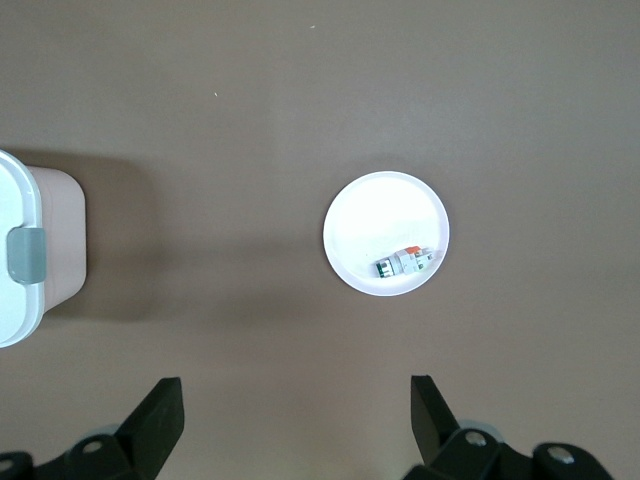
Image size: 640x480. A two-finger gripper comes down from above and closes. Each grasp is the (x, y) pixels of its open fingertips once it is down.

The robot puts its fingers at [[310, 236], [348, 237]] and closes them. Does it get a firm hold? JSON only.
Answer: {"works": true}

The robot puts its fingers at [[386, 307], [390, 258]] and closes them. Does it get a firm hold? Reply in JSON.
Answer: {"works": false, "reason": "blocked"}

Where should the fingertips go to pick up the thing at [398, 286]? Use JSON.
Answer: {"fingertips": [[339, 284], [355, 267]]}

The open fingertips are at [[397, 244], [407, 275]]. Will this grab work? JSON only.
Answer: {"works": true}

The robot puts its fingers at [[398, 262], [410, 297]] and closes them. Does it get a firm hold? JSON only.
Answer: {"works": false, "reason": "finger_hits_object"}

